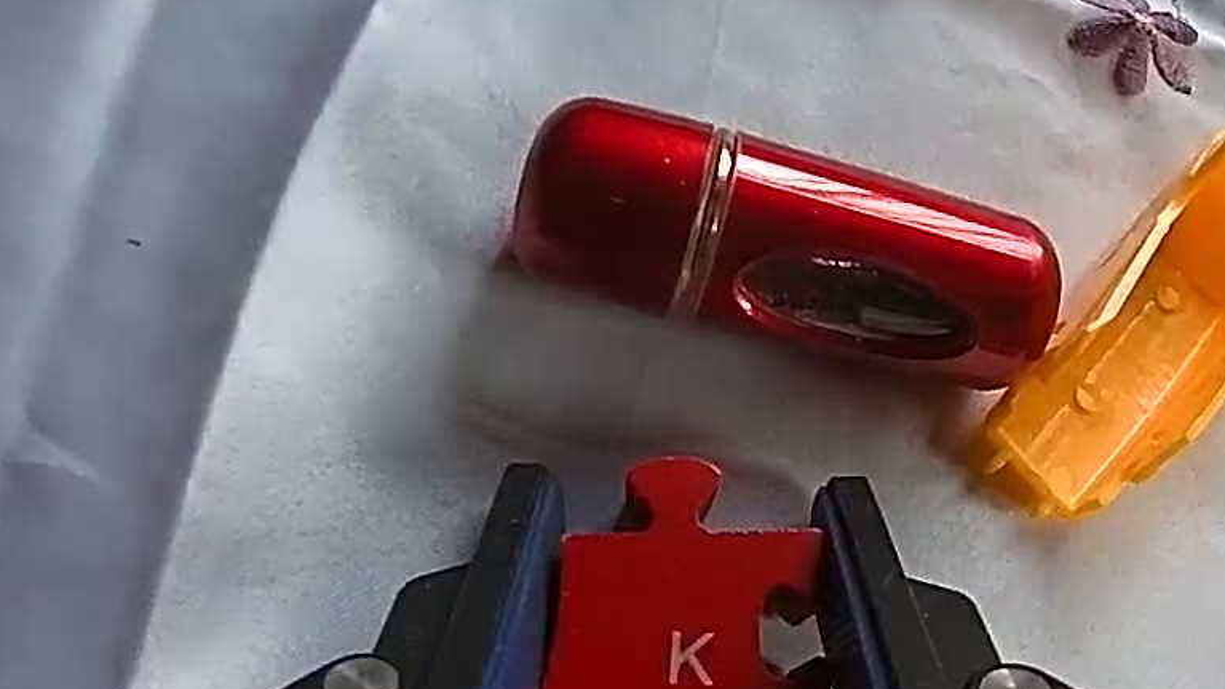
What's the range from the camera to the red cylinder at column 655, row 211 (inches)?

About 4.6 inches from the camera.

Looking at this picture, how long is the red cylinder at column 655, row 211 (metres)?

Probably 0.070 metres.

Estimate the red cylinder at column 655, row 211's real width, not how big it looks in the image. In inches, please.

It's about 0.9 inches across.

